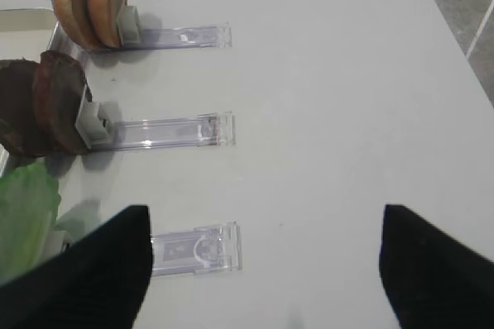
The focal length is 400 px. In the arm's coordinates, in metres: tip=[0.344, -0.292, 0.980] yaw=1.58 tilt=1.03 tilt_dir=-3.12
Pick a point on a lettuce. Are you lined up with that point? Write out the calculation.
Lettuce: at (25, 210)
Spot straight below the gripper: below the picture
Error right in the picture ≈ -0.164 m
Error up in the picture ≈ 0.079 m
Picture right, in the arm's axes = (cos(yaw), sin(yaw)) = (cos(1.58), sin(1.58)) = (-0.009, 1.000)
Picture up, in the arm's axes = (-sin(yaw), cos(yaw)) = (-1.000, -0.009)
Move = error right * picture right + error up * picture up = -0.164 * (-0.009, 1.000) + 0.079 * (-1.000, -0.009) = (-0.078, -0.165) m
Target = tip + move = (0.344, -0.292) + (-0.078, -0.165) = (0.266, -0.457) m
Distance to move = sqrt((-0.078)^2 + (-0.165)^2) = 0.183 m
Lined up (within 0.02 m)? 0.183 >= 0.02, so no
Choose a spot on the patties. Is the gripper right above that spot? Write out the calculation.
Patties: at (45, 106)
Spot straight below the gripper: below the picture
Error right in the picture ≈ -0.174 m
Error up in the picture ≈ 0.166 m
Picture right, in the arm's axes = (cos(yaw), sin(yaw)) = (cos(1.58), sin(1.58)) = (-0.009, 1.000)
Picture up, in the arm's axes = (-sin(yaw), cos(yaw)) = (-1.000, -0.009)
Move = error right * picture right + error up * picture up = -0.174 * (-0.009, 1.000) + 0.166 * (-1.000, -0.009) = (-0.164, -0.175) m
Target = tip + move = (0.344, -0.292) + (-0.164, -0.175) = (0.180, -0.467) m
Distance to move = sqrt((-0.164)^2 + (-0.175)^2) = 0.240 m
Lined up (within 0.02 m)? 0.240 >= 0.02, so no
